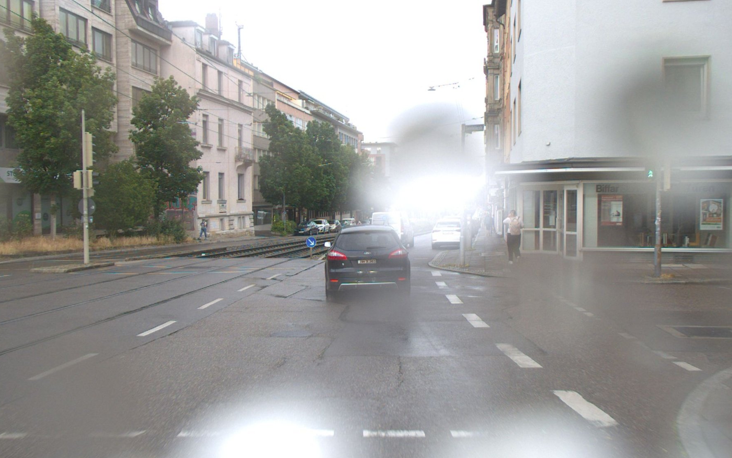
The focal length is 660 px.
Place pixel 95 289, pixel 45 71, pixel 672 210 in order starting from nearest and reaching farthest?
pixel 95 289, pixel 672 210, pixel 45 71

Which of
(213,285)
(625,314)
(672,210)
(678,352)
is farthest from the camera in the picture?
(672,210)

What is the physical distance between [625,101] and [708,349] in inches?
484

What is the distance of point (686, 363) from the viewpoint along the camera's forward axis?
744 centimetres

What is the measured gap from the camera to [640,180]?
63.3 feet

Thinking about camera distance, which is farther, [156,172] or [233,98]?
[233,98]

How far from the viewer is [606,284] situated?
16890mm

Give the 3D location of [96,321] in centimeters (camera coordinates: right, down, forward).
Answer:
(-446, 146, 1097)

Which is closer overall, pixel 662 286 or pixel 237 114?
pixel 662 286

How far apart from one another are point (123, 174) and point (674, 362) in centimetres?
3454

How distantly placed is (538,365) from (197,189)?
3906 cm

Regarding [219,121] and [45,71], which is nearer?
[45,71]

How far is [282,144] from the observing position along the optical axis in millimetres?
68831

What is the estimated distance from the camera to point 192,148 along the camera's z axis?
148 ft

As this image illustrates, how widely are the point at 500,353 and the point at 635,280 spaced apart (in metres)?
10.2

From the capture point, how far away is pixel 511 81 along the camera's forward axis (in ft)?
107

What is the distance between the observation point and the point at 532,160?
20955 mm

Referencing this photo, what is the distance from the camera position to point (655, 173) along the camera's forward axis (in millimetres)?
17093

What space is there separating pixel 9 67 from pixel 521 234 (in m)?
26.5

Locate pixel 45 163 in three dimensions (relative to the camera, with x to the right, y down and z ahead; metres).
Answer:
(-16.18, -3.13, 33.42)

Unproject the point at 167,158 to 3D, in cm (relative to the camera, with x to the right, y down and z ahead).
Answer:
(-1294, -440, 4337)

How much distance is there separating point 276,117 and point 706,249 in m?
56.9

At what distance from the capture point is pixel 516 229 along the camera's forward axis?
802 inches
